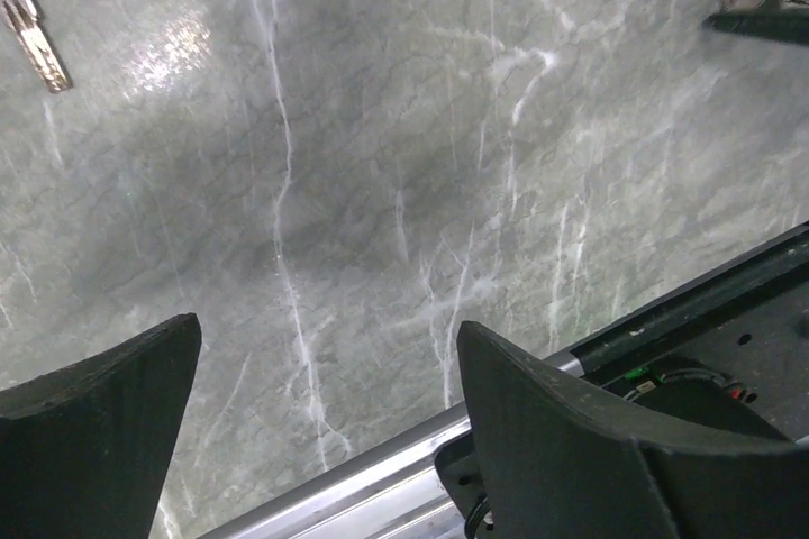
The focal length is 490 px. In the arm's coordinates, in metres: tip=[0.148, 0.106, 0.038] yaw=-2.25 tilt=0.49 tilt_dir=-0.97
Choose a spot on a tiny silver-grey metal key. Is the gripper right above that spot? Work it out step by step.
Tiny silver-grey metal key: pixel (50, 72)
Going straight down, the gripper lands at: (318, 281)
Gap right in the image ≈ -0.075 m
Gap up in the image ≈ 0.073 m
Image right, in the arm's axes = (cos(yaw), sin(yaw)) = (cos(-2.25), sin(-2.25)) = (-0.628, -0.778)
Image up, in the arm's axes = (-sin(yaw), cos(yaw)) = (0.778, -0.628)
Move = gap right × image right + gap up × image up = -0.075 × (-0.628, -0.778) + 0.073 × (0.778, -0.628) = (0.104, 0.013) m
New position = tip + move = (0.148, 0.106) + (0.104, 0.013) = (0.252, 0.119) m
Distance to move = √(0.104² + 0.013²) = 0.105 m
Lined up (within 0.02 m)? 0.105 ≥ 0.02, so no
